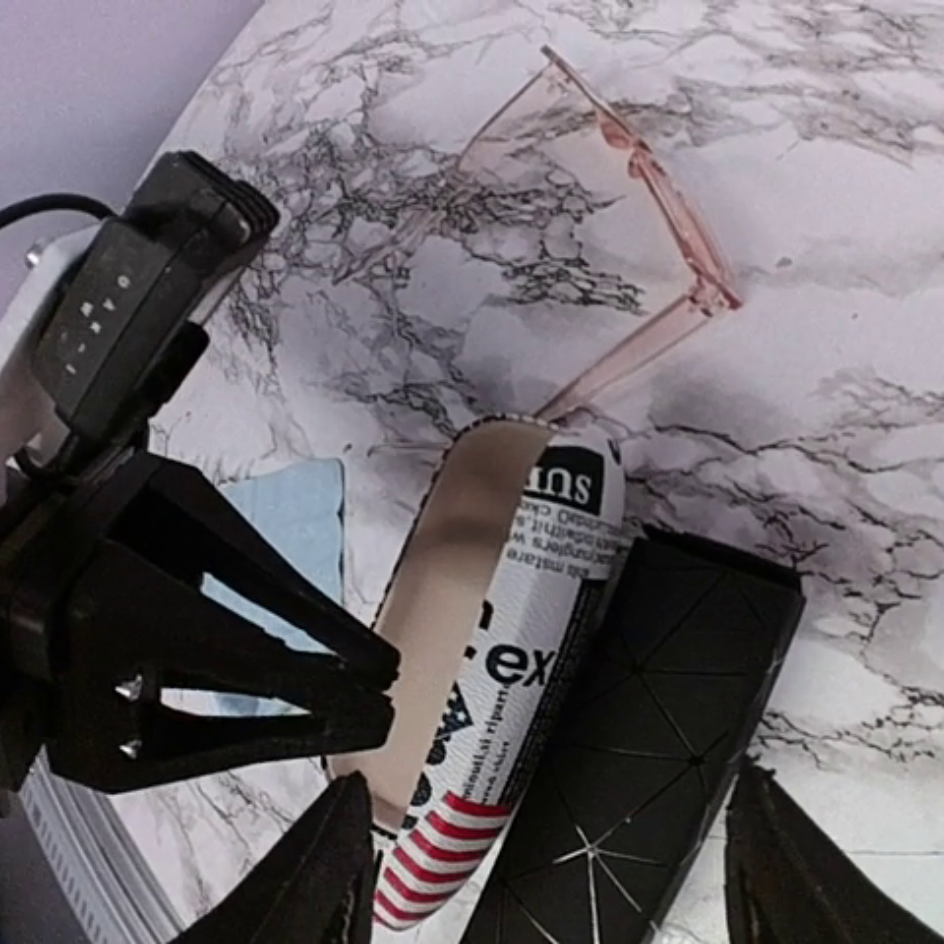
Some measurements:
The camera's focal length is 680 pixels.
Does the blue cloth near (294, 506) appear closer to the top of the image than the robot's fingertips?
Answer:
Yes.
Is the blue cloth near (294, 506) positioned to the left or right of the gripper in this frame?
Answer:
left
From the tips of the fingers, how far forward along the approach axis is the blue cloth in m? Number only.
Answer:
0.207
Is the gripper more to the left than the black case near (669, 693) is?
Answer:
Yes.
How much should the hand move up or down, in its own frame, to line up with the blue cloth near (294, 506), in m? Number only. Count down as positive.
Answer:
0.063
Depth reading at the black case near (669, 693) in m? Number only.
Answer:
0.176
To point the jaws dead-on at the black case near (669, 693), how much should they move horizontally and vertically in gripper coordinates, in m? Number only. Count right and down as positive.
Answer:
0.034, 0.045
